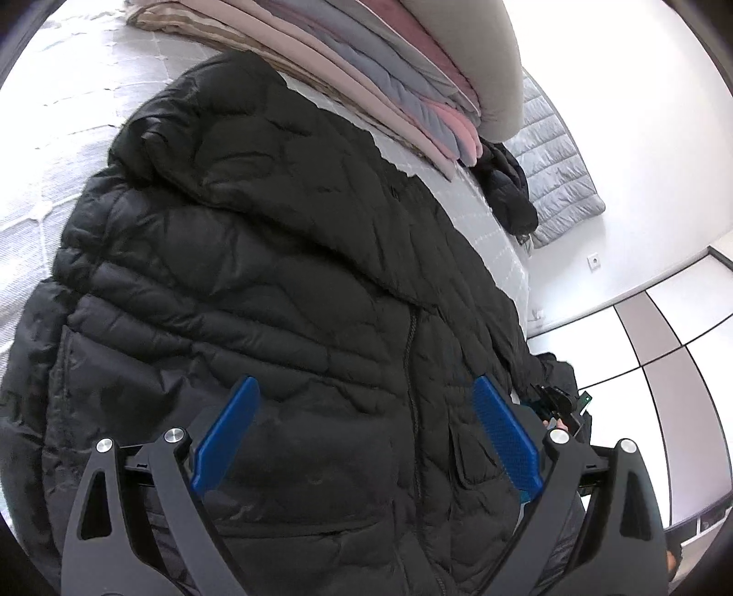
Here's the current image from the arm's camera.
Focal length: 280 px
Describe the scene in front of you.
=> A black padded jacket is spread out on a pale surface beneath your gripper, which has two dark fingers with blue pads. Beyond it is a stack of folded fabrics in pink, grey and other muted colours. A white wall with a socket and some white and grey panels are off to the right.
What's the distance from my viewpoint to the point @ (284, 275)?
=> 18.3 centimetres.
Is it the spot at (282, 313) or the point @ (564, 184) that's closer to the camera?
=> The spot at (282, 313).
Give me the depth of the spot at (565, 193).
=> 141.3 centimetres.
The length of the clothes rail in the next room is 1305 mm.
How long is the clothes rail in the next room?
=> 1305 mm
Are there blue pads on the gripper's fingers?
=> Yes, there are.
Is the spot at (232, 218) at less than 10 centimetres from the camera? Reply YES or NO.
=> NO.
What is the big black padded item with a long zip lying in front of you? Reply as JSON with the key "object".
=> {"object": "jacket"}
